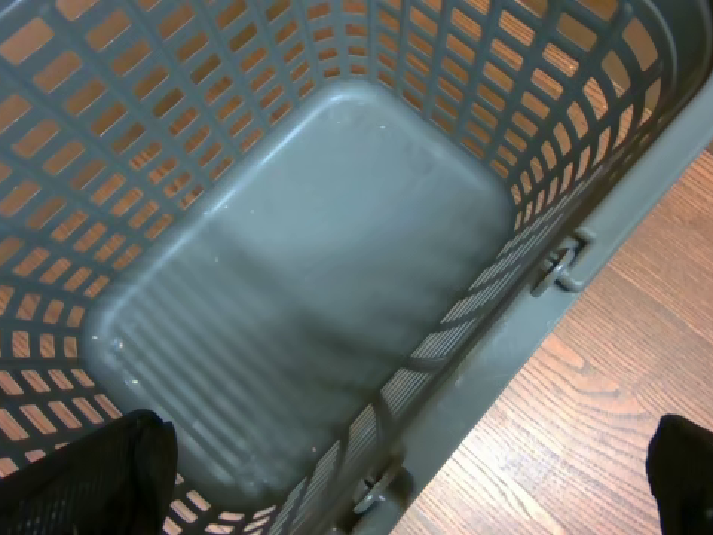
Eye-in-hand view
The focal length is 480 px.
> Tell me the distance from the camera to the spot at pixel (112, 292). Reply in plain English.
Its depth is about 43cm.
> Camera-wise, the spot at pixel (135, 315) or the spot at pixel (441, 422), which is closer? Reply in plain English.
The spot at pixel (441, 422) is closer.
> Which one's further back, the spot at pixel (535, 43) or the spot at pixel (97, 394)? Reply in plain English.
The spot at pixel (97, 394), by depth.
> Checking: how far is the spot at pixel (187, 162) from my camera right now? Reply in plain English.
Around 40cm.
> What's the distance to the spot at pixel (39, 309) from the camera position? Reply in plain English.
Around 38cm.
